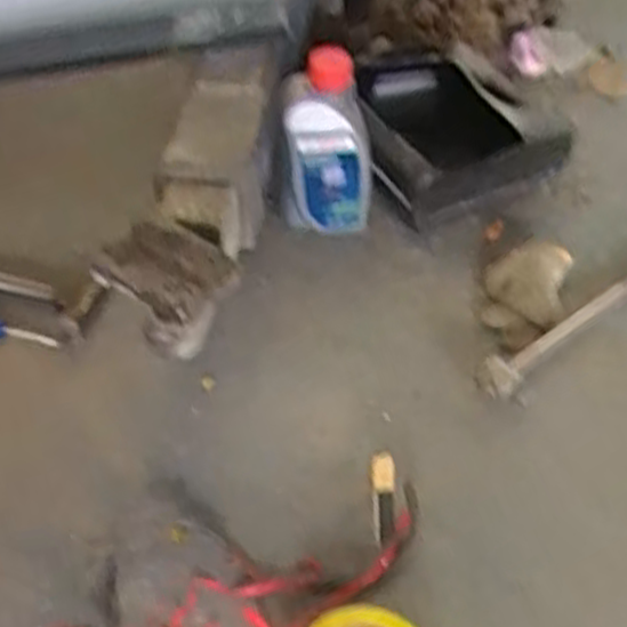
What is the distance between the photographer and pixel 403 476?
86.9 centimetres

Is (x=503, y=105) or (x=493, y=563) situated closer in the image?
(x=493, y=563)

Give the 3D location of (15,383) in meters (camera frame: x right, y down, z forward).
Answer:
(-0.330, 0.076, 0.945)

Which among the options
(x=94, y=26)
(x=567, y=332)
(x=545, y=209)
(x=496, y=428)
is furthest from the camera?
(x=545, y=209)

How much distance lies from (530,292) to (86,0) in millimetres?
590

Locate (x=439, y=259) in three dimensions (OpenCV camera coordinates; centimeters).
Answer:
(14.3, -5.8, 107.6)

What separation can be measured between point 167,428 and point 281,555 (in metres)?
0.183

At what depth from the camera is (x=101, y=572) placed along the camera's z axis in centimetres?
77.5

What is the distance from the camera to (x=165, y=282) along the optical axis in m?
0.806

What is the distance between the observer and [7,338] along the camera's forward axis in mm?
961

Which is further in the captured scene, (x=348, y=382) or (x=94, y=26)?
(x=348, y=382)

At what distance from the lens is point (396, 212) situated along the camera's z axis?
3.581ft

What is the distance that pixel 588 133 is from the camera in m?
1.277

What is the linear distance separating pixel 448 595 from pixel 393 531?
0.080 metres

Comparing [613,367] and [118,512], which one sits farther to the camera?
[613,367]

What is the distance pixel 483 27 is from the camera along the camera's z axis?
138.5 centimetres

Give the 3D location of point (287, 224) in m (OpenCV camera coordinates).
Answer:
(-0.036, -0.107, 1.132)

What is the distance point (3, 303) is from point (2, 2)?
37.5cm

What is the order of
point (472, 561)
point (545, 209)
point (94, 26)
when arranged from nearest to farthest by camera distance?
point (94, 26) → point (472, 561) → point (545, 209)

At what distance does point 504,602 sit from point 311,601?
17.5 cm

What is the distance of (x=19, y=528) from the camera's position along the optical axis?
0.806m

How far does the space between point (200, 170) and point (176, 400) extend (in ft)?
0.797

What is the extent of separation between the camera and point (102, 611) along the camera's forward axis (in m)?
0.750
